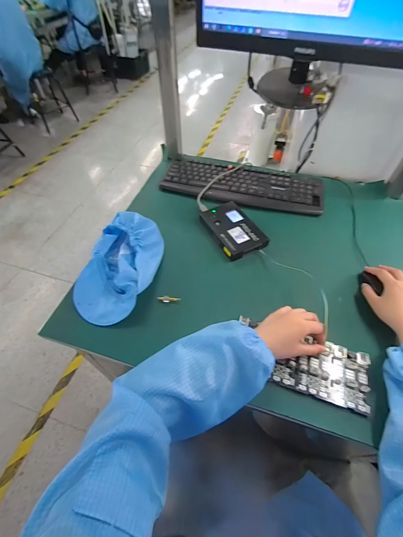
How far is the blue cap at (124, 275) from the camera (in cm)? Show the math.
Edges: (148, 218), (91, 323)
Real size ≈ 25.5 cm
Size in pixels = √((148 - 91)² + (323 - 218)²) = 119 px
Focal length ≈ 260 px
Depth = focal length × real size / size in pixels = 260 × 25.5 / 119 = 55.7 cm
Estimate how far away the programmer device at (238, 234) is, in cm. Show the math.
Edges: (217, 206), (251, 252)
Real size ≈ 13.8 cm
Size in pixels = √((251 - 217)² + (252 - 206)²) = 57 px
Depth = focal length × real size / size in pixels = 260 × 13.8 / 57 = 62.9 cm
